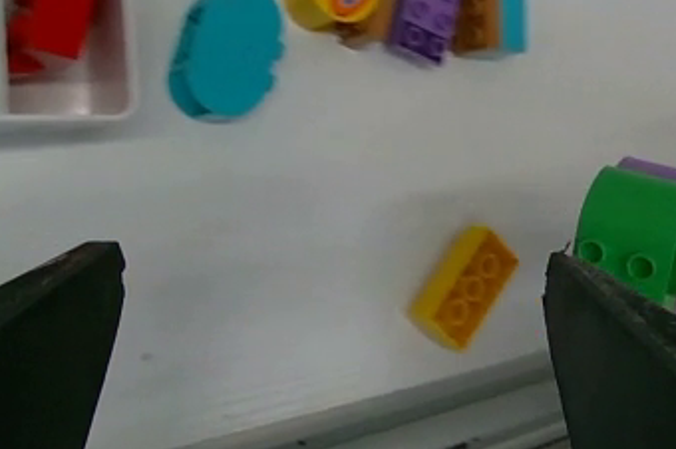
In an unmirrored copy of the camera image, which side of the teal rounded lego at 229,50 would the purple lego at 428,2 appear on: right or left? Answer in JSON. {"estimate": "right"}
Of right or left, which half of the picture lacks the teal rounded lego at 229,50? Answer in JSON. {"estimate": "right"}
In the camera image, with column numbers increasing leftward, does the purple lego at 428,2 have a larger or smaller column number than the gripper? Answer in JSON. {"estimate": "smaller"}
